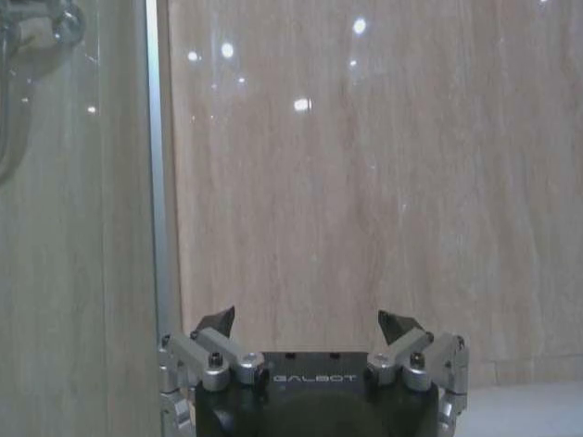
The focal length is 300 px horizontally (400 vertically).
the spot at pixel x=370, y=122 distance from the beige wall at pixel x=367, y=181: 90 millimetres
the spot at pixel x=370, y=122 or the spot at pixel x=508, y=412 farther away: the spot at pixel x=370, y=122
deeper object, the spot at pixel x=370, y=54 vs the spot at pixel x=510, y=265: the spot at pixel x=370, y=54
